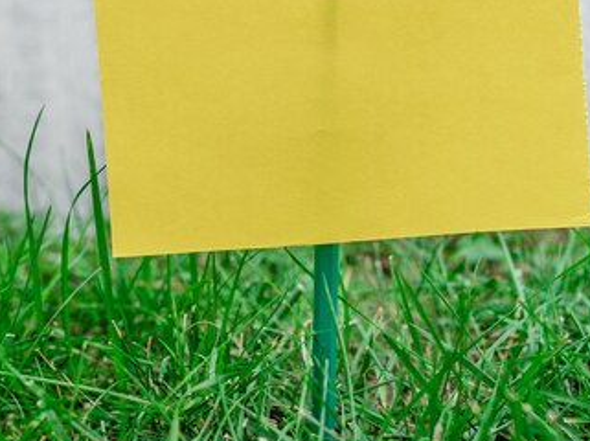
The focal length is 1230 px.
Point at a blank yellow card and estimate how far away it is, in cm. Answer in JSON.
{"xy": [342, 68], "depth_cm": 36.6}
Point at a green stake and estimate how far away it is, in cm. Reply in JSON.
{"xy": [326, 344], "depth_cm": 37.4}
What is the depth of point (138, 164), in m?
0.367
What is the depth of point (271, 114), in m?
0.367
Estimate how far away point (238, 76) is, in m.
0.367
